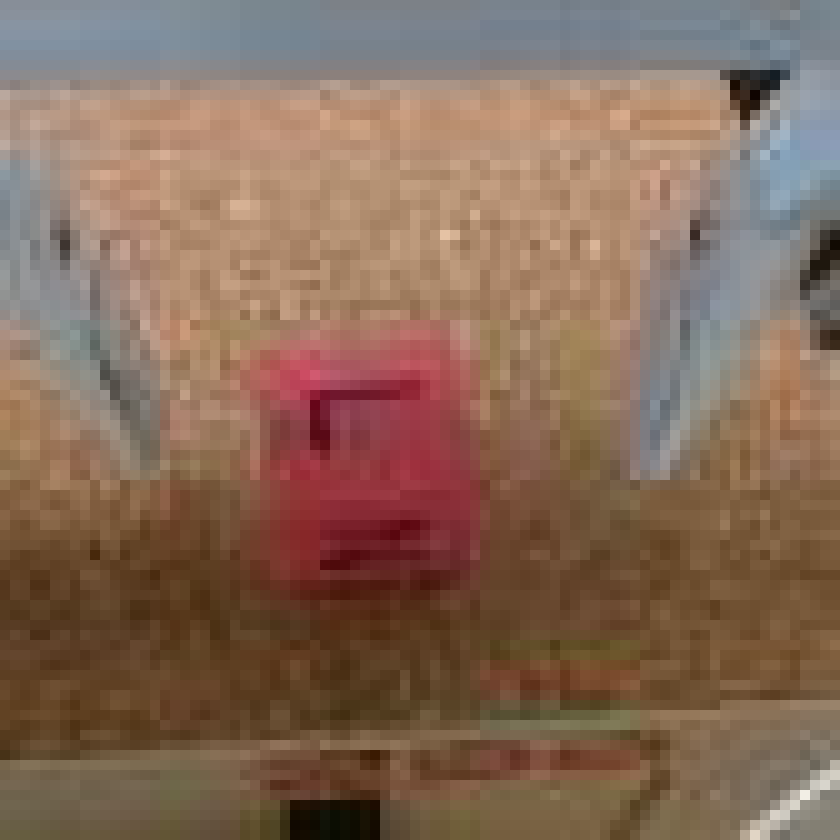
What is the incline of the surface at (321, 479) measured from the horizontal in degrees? 10
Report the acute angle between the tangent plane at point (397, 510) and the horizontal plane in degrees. 86
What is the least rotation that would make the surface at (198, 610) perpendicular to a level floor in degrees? 90
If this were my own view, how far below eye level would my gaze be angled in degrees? 57
